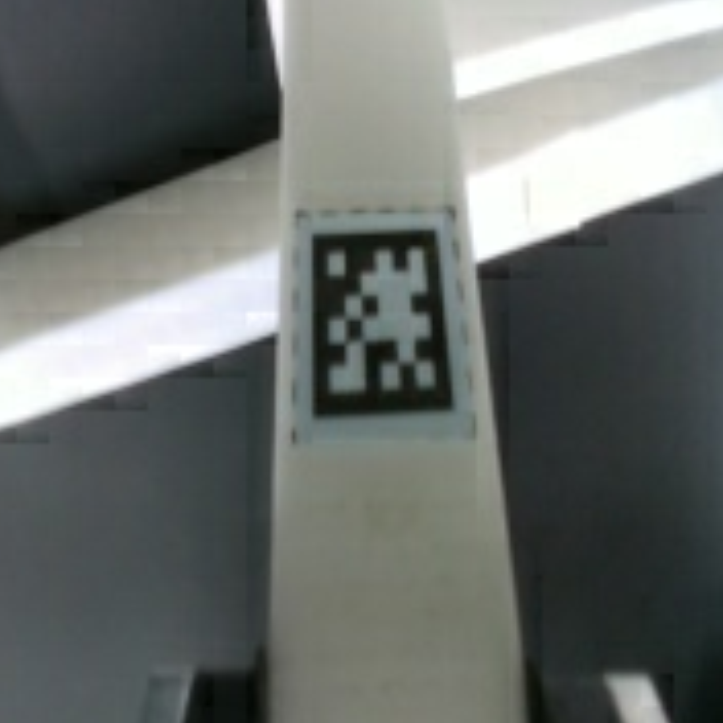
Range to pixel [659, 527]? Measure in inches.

12.9 inches

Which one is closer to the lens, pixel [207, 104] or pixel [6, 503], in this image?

pixel [207, 104]

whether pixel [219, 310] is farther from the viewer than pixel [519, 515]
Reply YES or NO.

NO

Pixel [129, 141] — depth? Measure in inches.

8.3 inches

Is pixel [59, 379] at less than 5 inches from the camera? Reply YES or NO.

NO

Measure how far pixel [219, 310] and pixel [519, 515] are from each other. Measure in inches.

6.9 inches

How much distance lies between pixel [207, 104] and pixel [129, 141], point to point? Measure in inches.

1.1 inches

